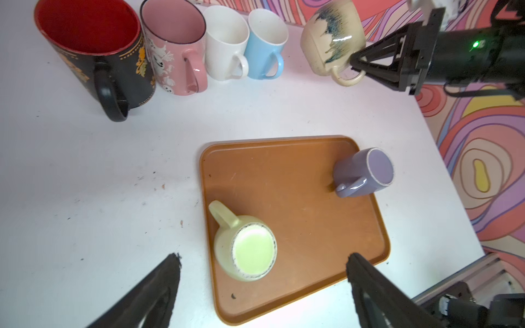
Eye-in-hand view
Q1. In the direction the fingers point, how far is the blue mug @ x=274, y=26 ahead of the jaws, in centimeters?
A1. 38.4 centimeters

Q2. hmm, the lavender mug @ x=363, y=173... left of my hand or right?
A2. right

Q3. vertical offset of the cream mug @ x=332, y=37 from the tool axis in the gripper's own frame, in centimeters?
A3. 12.0 centimeters up

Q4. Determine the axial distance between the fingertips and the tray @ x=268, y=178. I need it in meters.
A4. 0.246 meters

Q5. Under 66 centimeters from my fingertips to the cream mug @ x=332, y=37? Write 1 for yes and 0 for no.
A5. 1

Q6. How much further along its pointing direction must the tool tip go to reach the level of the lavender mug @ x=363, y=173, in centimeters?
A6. 23.8 centimeters

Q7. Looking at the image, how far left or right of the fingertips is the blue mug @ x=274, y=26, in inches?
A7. 0.9 inches right

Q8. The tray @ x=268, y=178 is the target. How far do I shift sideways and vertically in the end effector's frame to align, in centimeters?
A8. 1.1 centimeters right and 10.4 centimeters down

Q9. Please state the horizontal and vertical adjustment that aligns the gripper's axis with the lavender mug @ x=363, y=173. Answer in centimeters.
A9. 19.0 centimeters right and 8.9 centimeters down

